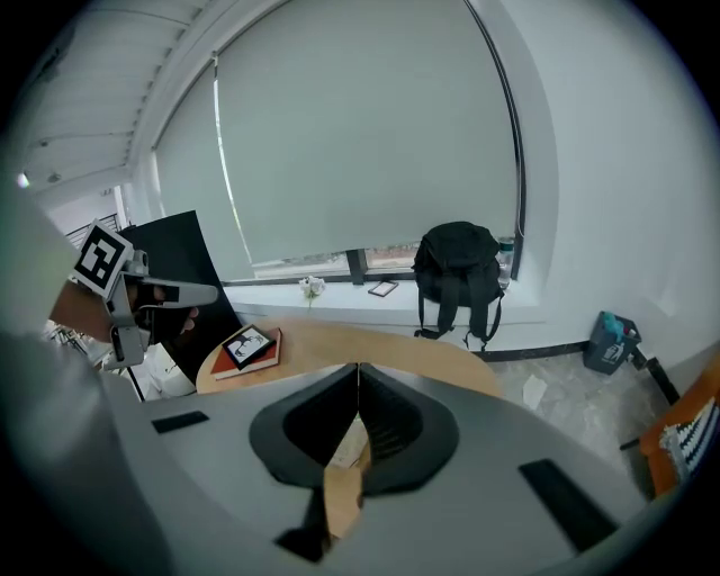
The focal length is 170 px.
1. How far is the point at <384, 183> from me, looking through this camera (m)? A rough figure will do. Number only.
0.73
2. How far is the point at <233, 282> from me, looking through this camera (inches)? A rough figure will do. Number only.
59
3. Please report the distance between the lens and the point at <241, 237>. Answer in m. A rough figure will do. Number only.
1.10
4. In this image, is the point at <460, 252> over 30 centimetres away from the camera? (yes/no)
yes
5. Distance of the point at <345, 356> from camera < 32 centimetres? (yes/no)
no
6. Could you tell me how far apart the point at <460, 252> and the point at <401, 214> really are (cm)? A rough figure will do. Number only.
33
